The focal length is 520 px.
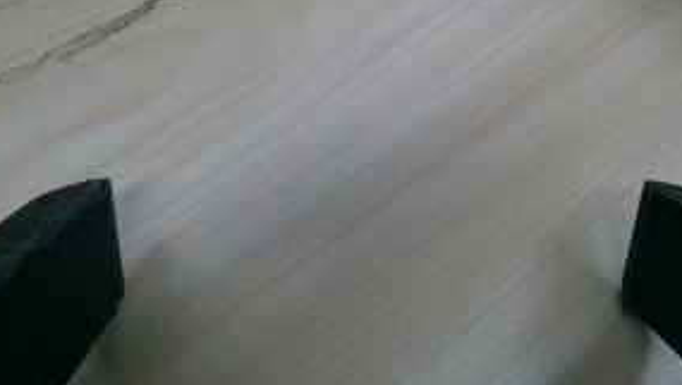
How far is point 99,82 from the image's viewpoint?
0.395 ft

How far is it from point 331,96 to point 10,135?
7.4 centimetres

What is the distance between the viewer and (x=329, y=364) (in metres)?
0.101

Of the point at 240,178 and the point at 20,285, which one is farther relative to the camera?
the point at 240,178

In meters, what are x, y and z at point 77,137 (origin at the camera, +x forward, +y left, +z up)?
(0.115, 0.060, 0.012)

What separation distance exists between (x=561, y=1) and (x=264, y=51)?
0.260 feet

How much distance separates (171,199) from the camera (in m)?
0.111

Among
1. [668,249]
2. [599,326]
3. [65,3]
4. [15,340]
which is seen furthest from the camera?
[65,3]

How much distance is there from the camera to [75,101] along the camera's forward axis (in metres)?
0.118

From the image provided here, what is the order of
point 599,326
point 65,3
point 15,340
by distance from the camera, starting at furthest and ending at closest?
point 65,3, point 599,326, point 15,340

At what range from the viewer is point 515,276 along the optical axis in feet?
0.357

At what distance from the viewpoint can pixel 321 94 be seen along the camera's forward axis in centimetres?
12.2

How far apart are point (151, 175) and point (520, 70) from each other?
0.091 metres

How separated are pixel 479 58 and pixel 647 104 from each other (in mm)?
41

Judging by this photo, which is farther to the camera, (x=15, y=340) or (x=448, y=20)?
(x=448, y=20)

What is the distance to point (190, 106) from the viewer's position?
11.9 centimetres

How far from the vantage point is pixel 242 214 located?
0.111 m

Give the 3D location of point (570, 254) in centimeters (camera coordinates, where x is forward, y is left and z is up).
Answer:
(11.1, -4.8, -1.3)

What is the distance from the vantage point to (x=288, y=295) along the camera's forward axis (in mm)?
105

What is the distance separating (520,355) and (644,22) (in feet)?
0.307

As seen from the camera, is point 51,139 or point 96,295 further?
point 51,139

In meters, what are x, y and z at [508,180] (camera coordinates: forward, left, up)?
(0.116, -0.037, 0.003)

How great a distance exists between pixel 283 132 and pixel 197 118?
0.80 inches
